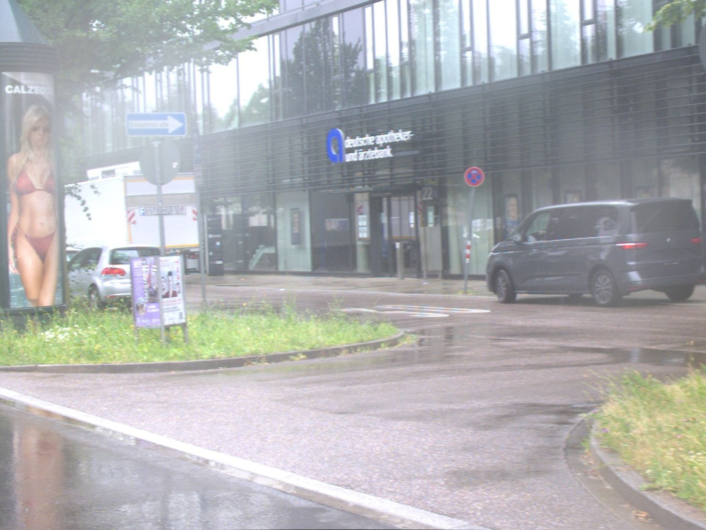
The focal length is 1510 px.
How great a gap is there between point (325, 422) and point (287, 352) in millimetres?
6009

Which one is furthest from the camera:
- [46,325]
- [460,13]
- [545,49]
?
[460,13]

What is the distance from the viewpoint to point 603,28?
35.3 metres

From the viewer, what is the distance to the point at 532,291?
29198 mm

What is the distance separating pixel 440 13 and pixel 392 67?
10.9 feet

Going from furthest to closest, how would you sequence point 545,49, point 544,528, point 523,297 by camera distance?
point 545,49 → point 523,297 → point 544,528

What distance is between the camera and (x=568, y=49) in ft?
119

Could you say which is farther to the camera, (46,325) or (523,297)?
(523,297)

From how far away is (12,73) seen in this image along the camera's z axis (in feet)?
71.9

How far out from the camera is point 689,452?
878cm

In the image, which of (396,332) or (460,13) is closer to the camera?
(396,332)

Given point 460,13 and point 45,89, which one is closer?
point 45,89

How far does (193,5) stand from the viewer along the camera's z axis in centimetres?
2564

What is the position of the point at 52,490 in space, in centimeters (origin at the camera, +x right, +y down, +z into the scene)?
(-441, 327, 2214)

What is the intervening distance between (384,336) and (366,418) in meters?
8.22

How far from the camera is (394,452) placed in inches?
424

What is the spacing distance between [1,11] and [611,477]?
61.0 ft

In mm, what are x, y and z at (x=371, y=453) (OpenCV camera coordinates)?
(132, 1328, 10727)

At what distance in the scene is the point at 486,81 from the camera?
32.7m

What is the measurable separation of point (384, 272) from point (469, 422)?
1263 inches

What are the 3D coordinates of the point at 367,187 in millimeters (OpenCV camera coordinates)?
(507, -2631, 51327)

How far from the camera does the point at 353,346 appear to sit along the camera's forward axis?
19.8 m

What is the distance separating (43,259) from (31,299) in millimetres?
601
